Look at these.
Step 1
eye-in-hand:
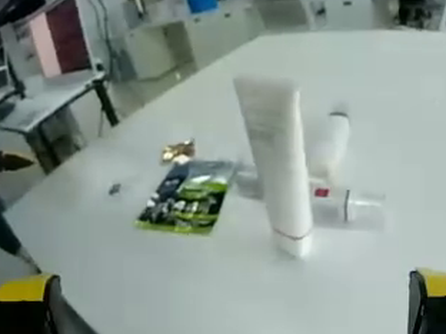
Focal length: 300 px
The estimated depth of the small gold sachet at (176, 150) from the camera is 55.7 cm.
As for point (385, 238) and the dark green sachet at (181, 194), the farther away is the dark green sachet at (181, 194).
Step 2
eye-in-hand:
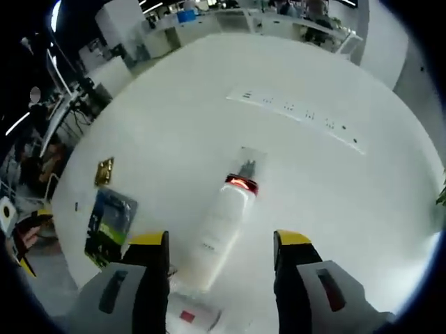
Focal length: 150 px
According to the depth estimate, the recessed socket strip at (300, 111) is 22.7 cm from the camera.
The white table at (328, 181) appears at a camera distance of 16.7 cm.
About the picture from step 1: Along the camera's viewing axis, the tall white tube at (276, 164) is 23.6 cm out.
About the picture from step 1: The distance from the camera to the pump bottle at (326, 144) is 38.5 cm.
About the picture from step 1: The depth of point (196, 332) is 25.5 cm.
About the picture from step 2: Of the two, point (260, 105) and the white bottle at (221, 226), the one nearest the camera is the white bottle at (221, 226).
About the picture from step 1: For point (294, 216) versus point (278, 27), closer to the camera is point (294, 216).
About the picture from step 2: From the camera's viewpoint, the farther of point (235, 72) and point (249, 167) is point (235, 72).
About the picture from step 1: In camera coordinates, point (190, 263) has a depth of 33.1 cm.
